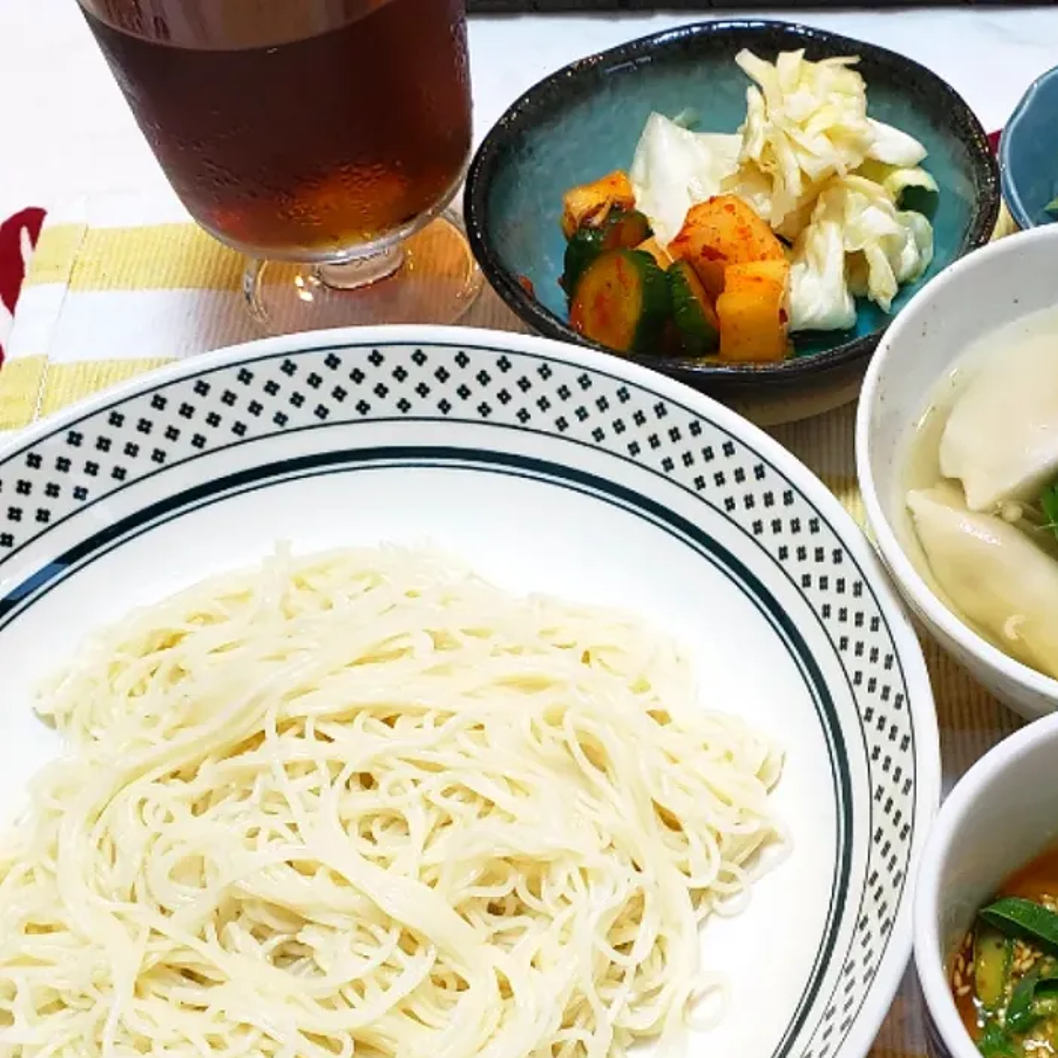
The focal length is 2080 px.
The teal ceramic bowl near (713, 97), length end to end? Round it. Use a full sentence. The longest measurement of the teal ceramic bowl near (713, 97) is around 14 cm.
What depth does the camera see the teal ceramic bowl near (713, 97) at? Round it. Use a full sentence. The estimated depth of the teal ceramic bowl near (713, 97) from the camera is 57 cm.
